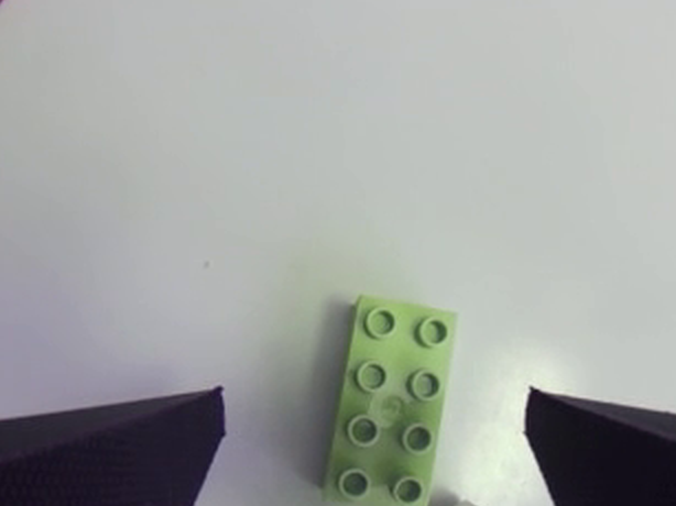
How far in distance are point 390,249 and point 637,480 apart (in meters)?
0.12

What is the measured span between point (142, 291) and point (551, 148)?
16.6cm

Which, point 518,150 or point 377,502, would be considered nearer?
point 377,502

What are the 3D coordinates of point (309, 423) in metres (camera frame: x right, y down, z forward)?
(-0.010, 0.055, 0.156)

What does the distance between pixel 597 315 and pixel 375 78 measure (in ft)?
0.42

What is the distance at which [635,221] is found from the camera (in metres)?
0.18

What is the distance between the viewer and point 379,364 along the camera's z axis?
14.1 centimetres

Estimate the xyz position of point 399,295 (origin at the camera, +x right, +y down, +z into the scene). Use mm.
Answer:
(21, 14, 168)

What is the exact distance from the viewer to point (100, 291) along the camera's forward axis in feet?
0.53

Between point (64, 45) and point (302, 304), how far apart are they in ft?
0.52

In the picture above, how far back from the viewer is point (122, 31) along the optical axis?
190mm

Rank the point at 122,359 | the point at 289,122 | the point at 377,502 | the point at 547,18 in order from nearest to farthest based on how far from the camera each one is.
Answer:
the point at 377,502 < the point at 122,359 < the point at 289,122 < the point at 547,18

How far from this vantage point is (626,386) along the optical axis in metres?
0.17

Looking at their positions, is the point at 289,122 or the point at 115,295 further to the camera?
the point at 289,122

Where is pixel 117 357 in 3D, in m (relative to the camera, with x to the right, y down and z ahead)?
(-0.076, 0.035, 0.157)

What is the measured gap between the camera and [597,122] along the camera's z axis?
19.4 cm

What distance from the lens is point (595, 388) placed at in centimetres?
16.4

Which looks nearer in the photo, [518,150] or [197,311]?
[197,311]

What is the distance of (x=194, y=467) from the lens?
99 millimetres

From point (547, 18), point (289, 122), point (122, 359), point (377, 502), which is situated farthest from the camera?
point (547, 18)

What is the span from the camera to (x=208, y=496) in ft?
0.48

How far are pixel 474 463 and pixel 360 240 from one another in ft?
0.28

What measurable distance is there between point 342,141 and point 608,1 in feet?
0.58
